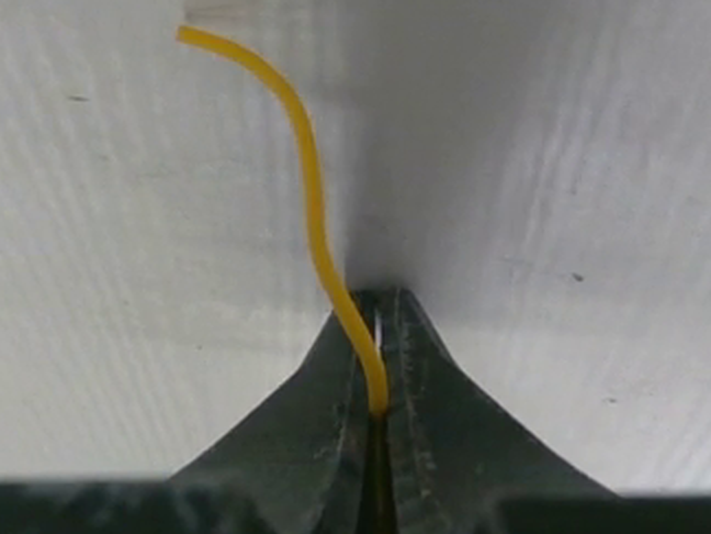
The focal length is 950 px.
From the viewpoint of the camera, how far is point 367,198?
0.424 ft

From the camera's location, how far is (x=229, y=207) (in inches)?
5.29

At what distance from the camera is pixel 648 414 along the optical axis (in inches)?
6.63

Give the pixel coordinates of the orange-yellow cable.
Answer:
(303, 152)

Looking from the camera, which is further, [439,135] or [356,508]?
[439,135]

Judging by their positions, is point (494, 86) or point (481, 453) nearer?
point (481, 453)

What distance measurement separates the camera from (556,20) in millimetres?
101

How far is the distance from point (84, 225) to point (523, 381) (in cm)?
7.7

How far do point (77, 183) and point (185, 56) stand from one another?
0.03 m

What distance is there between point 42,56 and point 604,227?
0.252 ft

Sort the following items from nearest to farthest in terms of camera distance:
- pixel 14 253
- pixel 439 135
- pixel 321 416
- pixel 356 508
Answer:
pixel 356 508
pixel 321 416
pixel 439 135
pixel 14 253

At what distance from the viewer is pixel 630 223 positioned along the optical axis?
0.13 meters

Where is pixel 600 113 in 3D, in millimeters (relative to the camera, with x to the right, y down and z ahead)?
(29, -19, 112)

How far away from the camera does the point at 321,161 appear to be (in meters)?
0.12

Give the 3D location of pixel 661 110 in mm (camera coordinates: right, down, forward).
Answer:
(36, -19, 110)

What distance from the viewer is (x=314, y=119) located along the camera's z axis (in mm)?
118

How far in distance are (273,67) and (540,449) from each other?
0.182 ft

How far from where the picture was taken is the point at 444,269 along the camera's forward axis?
5.53 inches
